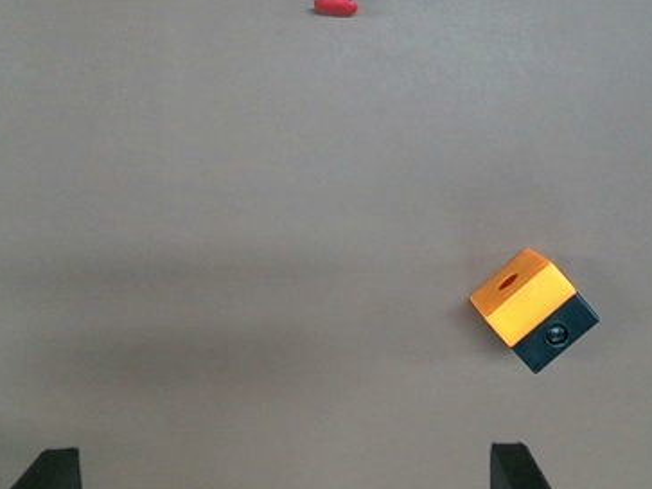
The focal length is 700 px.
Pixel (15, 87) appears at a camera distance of 25 inches.
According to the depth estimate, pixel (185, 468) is 27 inches from the camera.
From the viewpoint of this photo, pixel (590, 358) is 26 inches away.
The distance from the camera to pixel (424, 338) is 26 inches.
